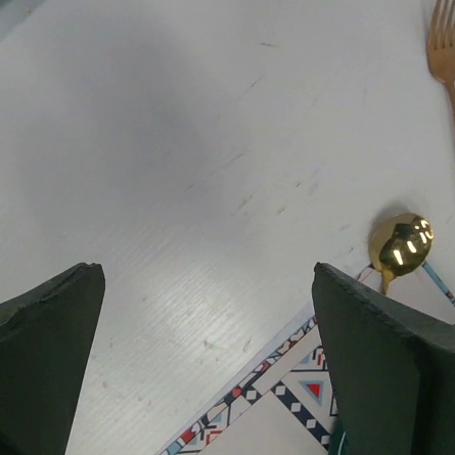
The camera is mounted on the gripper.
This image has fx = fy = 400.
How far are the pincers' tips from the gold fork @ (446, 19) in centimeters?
About 26 cm.
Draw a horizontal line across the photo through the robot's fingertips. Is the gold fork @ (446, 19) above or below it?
Above.
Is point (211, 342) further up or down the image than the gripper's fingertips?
Down.
